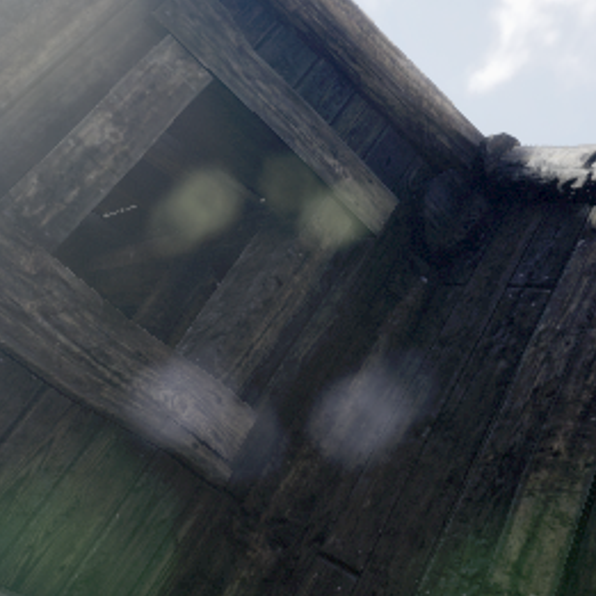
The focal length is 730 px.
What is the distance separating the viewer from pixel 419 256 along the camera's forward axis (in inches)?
139

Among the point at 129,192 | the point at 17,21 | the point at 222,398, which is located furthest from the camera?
the point at 129,192

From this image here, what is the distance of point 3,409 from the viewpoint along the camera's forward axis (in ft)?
7.49

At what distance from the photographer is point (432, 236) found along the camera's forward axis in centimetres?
354

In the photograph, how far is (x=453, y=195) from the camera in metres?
3.66

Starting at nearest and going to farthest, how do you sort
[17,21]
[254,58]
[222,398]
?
[17,21] < [222,398] < [254,58]

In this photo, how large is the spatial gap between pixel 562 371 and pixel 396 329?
3.01ft

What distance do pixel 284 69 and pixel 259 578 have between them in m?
2.07

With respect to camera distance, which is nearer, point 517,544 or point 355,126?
point 517,544

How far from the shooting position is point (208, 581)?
2694 millimetres

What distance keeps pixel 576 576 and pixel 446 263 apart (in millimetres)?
1813

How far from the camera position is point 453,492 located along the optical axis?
2488 millimetres

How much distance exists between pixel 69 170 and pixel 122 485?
1099 mm

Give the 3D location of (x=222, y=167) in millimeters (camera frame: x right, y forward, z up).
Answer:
(-534, 5037, 905)

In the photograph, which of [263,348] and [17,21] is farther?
[263,348]

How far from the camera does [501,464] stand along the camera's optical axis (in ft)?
7.94

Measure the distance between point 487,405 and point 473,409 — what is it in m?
0.05

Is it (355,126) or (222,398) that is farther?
(355,126)

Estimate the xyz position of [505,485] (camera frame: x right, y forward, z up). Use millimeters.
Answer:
(653, 2346, -592)

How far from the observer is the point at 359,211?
3.22 meters

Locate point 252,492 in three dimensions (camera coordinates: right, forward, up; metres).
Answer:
(-0.19, 2.88, -0.76)

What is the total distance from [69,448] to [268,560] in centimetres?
87

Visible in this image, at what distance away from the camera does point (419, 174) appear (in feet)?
12.0
